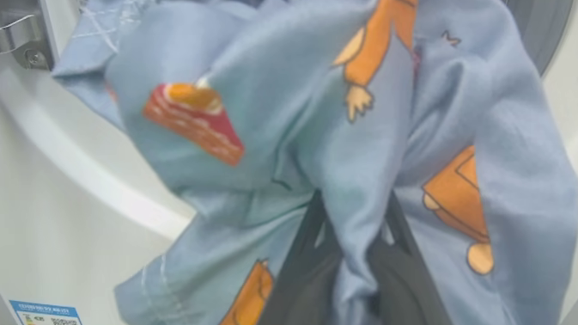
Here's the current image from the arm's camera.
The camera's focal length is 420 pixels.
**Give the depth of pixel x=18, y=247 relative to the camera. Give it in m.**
0.407 metres.

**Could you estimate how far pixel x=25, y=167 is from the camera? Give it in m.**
0.346 metres.

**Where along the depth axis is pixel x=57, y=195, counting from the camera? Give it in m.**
0.361 metres.

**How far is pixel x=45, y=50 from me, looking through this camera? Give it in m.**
0.298 metres.

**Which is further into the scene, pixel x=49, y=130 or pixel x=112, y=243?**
Pixel x=112, y=243.

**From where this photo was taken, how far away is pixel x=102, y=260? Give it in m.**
0.405 metres.

